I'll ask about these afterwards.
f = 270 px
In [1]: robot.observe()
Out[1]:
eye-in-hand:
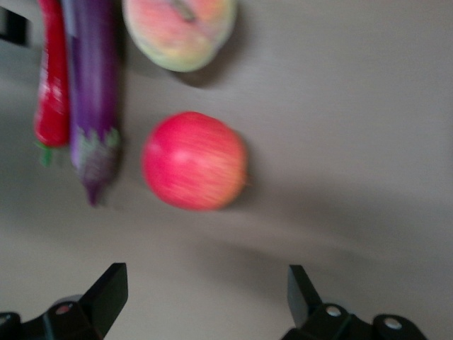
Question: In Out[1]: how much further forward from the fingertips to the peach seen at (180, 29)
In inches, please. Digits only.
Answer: 1.4

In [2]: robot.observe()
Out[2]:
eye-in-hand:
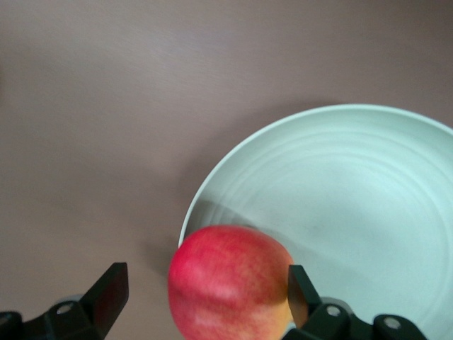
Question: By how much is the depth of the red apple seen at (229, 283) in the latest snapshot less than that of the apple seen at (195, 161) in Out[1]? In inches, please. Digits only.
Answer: 1.7

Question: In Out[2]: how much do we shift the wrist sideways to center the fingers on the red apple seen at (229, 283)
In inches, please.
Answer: right by 0.4

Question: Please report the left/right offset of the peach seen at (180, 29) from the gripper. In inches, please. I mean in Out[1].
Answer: left by 0.8

